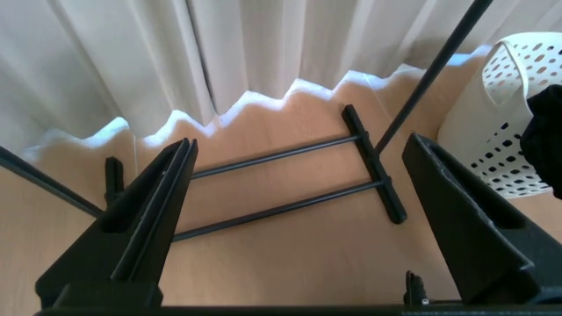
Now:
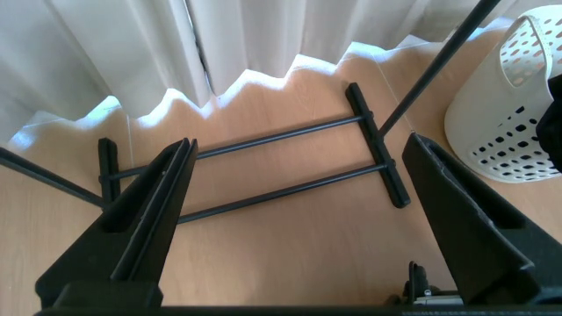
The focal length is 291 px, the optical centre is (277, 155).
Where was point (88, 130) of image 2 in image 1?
[96, 149]
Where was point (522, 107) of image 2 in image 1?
[506, 123]
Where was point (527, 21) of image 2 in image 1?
[503, 46]
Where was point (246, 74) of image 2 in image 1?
[247, 95]
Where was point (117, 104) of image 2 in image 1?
[125, 124]
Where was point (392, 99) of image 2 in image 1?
[387, 120]
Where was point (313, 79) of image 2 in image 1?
[311, 102]
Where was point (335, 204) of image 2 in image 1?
[334, 219]
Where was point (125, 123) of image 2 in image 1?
[131, 143]
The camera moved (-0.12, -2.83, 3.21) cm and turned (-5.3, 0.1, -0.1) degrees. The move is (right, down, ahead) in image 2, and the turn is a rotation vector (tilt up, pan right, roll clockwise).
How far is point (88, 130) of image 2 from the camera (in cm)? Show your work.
Match in image 1: (96, 149)
Lens distortion: small
Corrected for the turn = (96, 149) rotated by (5.3, -0.1, 0.1) degrees = (94, 122)
Disparity in y = 122 − 130 = -8 px, too small to triangulate
Depth ≈ 88.2 cm
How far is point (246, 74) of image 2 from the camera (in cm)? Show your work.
Match in image 1: (247, 95)
Lens distortion: small
Corrected for the turn = (247, 95) rotated by (5.3, -0.1, 0.1) degrees = (246, 66)
Disparity in y = 66 − 74 = -8 px, too small to triangulate
Depth ≈ 97.3 cm
